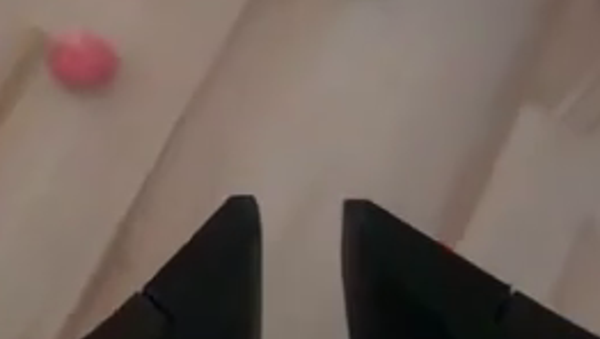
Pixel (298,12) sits 35.7 centimeters from the camera.
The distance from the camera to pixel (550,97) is 36.6 centimeters.
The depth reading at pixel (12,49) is 33.5 centimeters.
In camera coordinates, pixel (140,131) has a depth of 33.8 centimeters.
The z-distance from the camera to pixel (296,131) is 34.7 centimeters.
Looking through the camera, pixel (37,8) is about 34.0 centimeters away.
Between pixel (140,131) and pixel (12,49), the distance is 7.3 centimeters.
